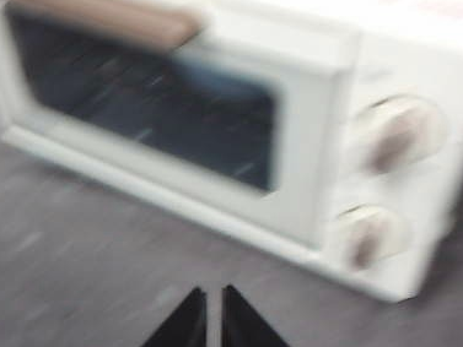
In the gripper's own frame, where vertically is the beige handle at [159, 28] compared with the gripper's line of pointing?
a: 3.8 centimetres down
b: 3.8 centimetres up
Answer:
b: 3.8 centimetres up
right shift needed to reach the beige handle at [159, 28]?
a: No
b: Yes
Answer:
a: No
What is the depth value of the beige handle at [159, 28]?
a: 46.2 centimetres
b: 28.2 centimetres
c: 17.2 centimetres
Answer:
b: 28.2 centimetres
